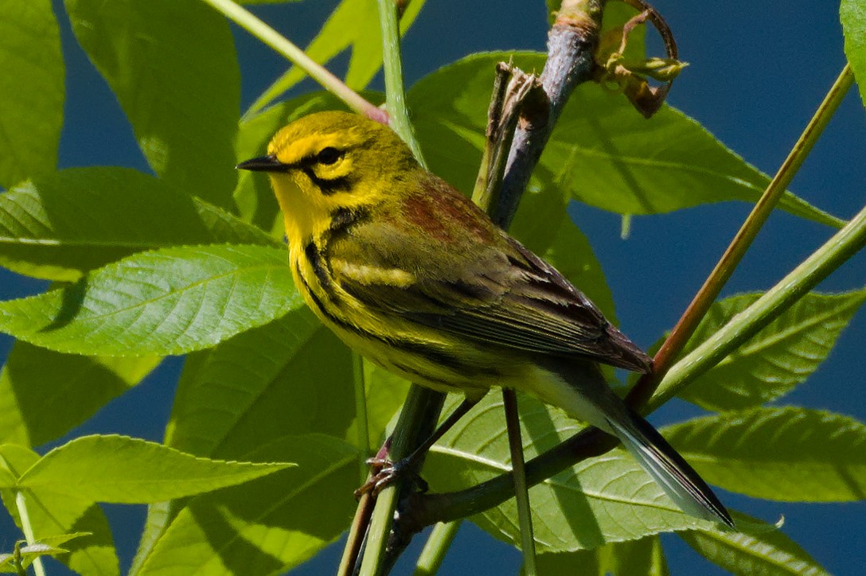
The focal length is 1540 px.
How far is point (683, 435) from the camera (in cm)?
25.3
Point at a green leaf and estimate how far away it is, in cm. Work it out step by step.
Pixel: (590, 146)
Edges: (407, 98), (840, 223)
Apparent size = sqrt((840 - 407)^2 + (223 - 98)^2) = 451 px
Real size: about 8.1 cm
Depth = focal length * real size / apparent size = 1540 * 8.1 / 451 = 27.7 cm
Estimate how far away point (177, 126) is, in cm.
26.3
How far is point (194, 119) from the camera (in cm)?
26.4
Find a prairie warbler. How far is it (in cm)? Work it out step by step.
Pixel: (449, 289)
Edges: (268, 146), (732, 524)
Apparent size = sqrt((732 - 268)^2 + (524 - 146)^2) = 598 px
Real size: about 11.2 cm
Depth = focal length * real size / apparent size = 1540 * 11.2 / 598 = 28.8 cm
